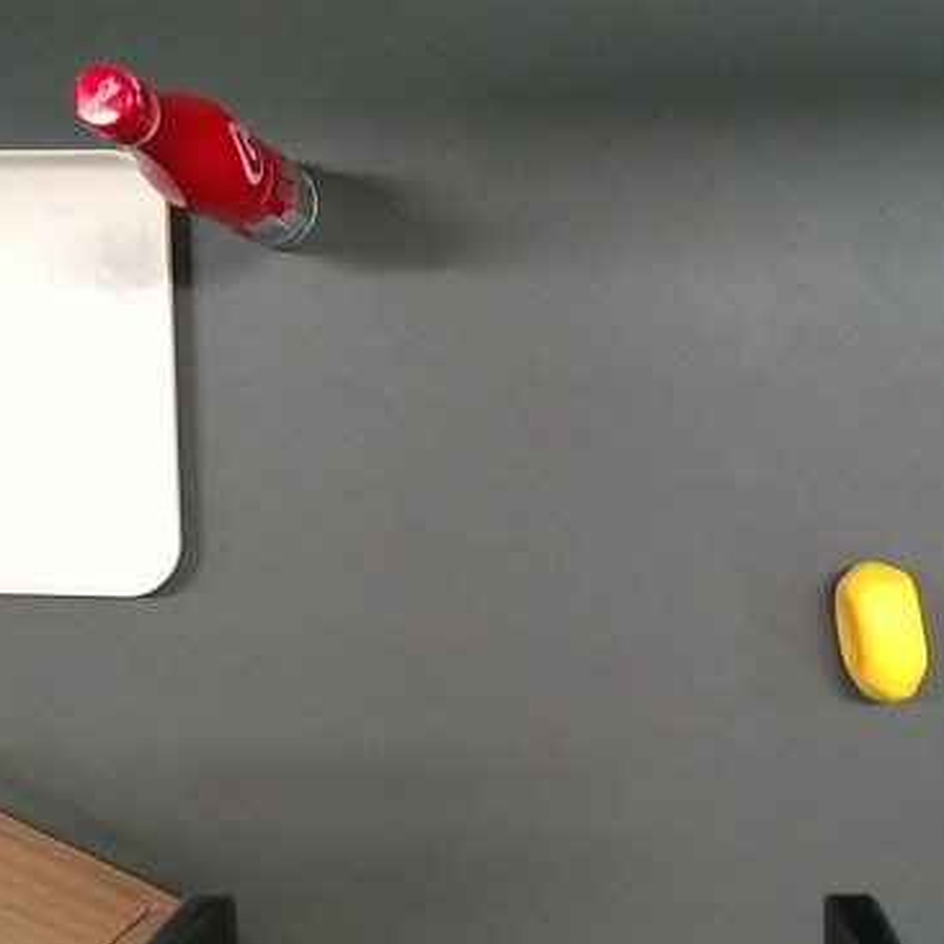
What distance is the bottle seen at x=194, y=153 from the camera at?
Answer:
about 45.7 cm
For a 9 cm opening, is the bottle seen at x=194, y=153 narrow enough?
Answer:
yes
